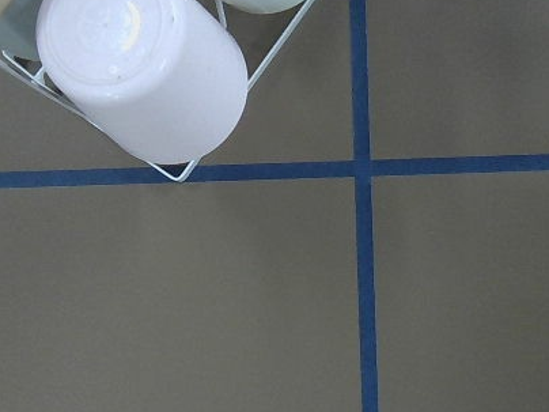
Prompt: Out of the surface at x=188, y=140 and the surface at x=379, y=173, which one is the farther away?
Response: The surface at x=379, y=173

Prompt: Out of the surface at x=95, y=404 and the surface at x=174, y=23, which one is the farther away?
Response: The surface at x=95, y=404

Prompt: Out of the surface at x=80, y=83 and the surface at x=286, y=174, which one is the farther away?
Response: The surface at x=286, y=174

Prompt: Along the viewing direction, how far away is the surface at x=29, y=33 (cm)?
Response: About 25.6 cm

